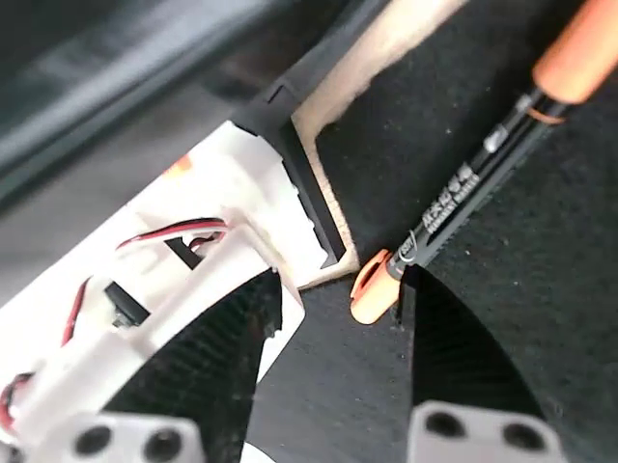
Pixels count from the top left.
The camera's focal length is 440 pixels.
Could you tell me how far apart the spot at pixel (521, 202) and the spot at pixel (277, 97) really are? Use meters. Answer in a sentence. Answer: The spot at pixel (521, 202) and the spot at pixel (277, 97) are 0.08 m apart.
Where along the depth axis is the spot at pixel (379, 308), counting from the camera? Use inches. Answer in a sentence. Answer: From where the picture was taken, the spot at pixel (379, 308) is about 7 in away.
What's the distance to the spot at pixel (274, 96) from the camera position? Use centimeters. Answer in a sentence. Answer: The z-distance from the camera to the spot at pixel (274, 96) is 13 cm.
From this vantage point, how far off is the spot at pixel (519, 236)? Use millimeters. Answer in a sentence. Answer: The z-distance from the camera to the spot at pixel (519, 236) is 124 mm.
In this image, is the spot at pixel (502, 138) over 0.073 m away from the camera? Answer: yes
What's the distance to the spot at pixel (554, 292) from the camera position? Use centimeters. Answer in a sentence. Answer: The distance between the lens and the spot at pixel (554, 292) is 13 cm.
